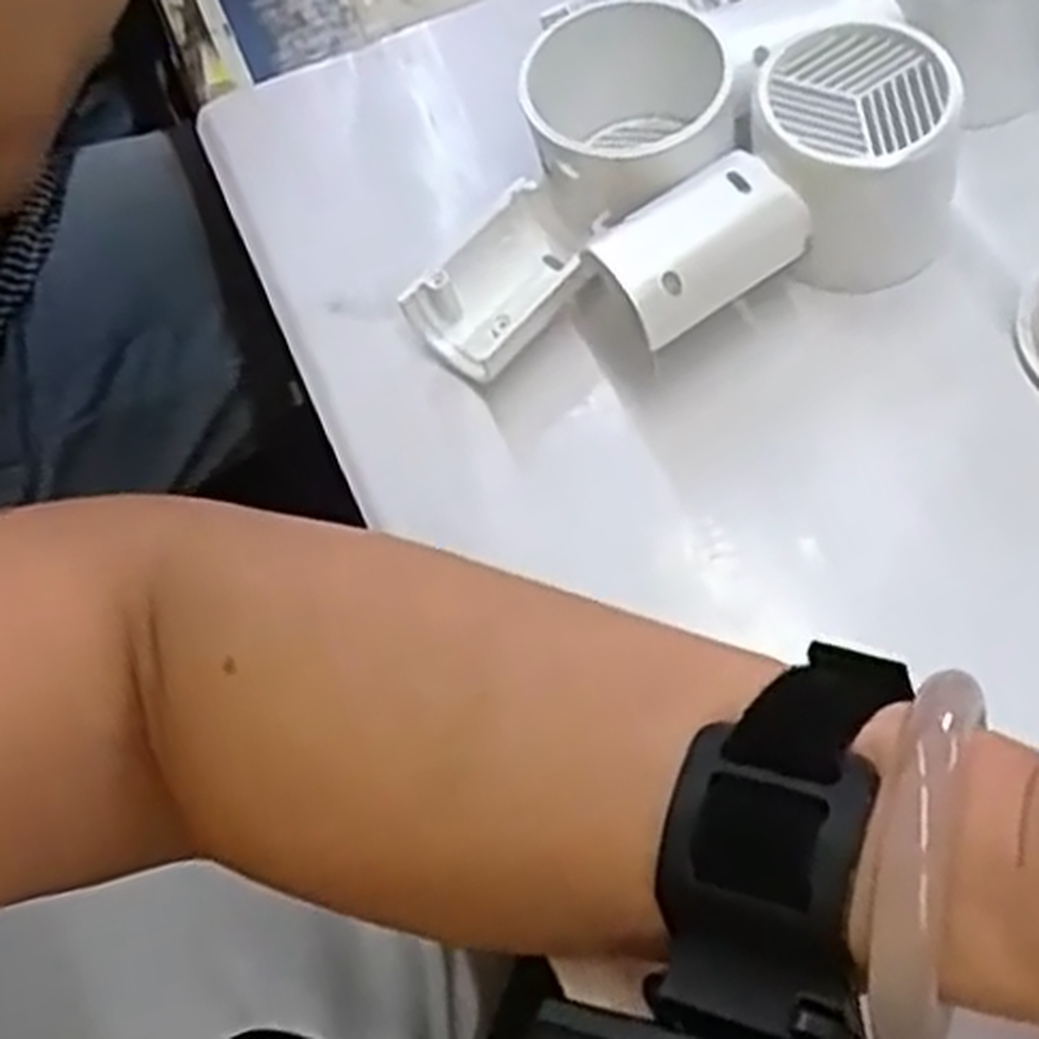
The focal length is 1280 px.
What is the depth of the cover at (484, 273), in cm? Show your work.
Edges: (432, 352), (568, 222)
Physical size ~ 5.4 cm
Apparent size = sqrt((568 - 432)**2 + (352 - 222)**2) = 188 px
Depth = focal length * physical size / apparent size = 1280 * 5.4 / 188 = 36.8 cm
